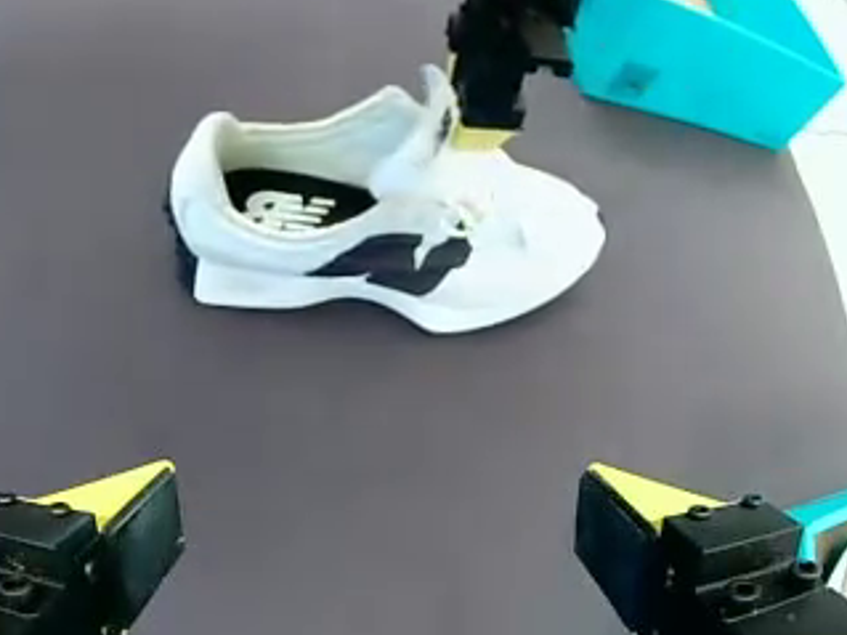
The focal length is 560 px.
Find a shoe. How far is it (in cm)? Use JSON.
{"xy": [407, 256], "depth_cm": 31.4}
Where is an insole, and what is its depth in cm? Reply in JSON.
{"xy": [277, 200], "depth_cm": 34.5}
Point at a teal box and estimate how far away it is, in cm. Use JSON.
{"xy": [744, 70], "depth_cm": 44.6}
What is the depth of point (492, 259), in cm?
33.7
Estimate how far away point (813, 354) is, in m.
0.435
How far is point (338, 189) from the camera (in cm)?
35.5
